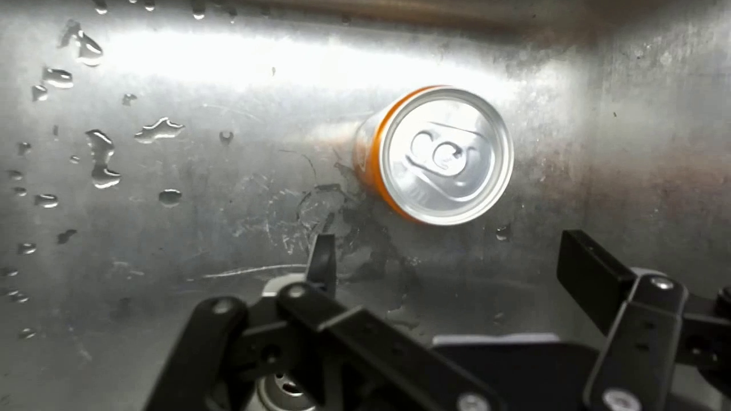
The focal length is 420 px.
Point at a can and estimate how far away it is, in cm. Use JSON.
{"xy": [432, 150], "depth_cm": 15.9}
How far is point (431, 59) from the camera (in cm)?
24.9
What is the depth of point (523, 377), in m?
0.086
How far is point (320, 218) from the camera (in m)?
0.257
